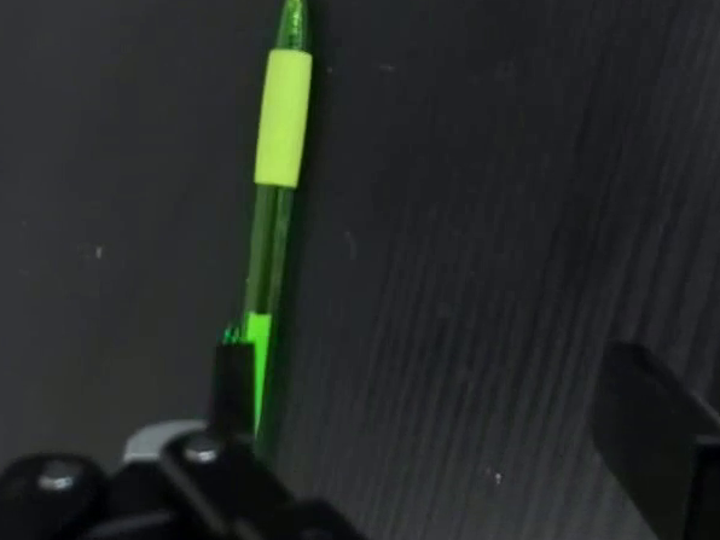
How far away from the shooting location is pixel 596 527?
21.1cm

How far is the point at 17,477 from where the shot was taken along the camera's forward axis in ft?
0.354

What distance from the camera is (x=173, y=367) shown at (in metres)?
0.232

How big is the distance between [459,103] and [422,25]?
0.068 ft

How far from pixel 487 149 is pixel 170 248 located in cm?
8.5

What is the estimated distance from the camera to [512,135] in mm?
212

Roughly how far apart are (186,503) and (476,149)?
130 mm

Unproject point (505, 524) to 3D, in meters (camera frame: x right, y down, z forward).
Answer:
(0.034, 0.061, 0.215)

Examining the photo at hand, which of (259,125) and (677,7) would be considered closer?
(677,7)

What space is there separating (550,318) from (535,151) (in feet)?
0.127

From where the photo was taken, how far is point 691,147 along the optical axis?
20.4 centimetres

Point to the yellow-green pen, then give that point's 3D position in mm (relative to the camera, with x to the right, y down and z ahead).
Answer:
(282, 118), at (-20, -37, 219)

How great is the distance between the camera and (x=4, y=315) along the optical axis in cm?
24.3

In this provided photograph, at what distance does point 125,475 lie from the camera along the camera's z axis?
12.1 centimetres

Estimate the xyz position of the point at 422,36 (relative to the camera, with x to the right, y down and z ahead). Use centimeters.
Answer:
(1.4, -5.5, 21.5)

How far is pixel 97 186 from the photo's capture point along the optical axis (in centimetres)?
23.5
